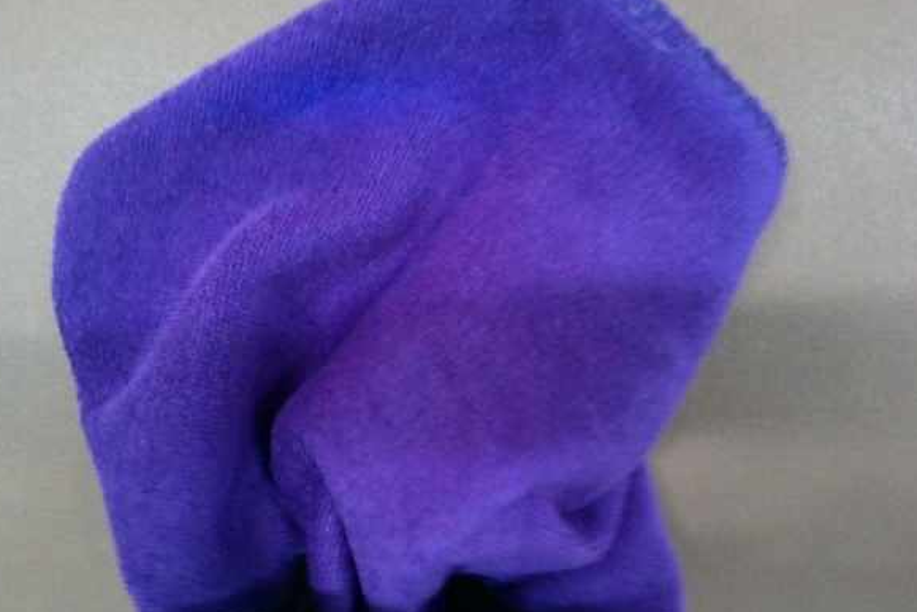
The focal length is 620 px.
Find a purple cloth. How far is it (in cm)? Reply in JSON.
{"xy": [426, 243], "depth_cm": 12.7}
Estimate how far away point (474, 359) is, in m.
0.12
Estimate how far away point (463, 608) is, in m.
0.12
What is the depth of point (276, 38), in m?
0.12
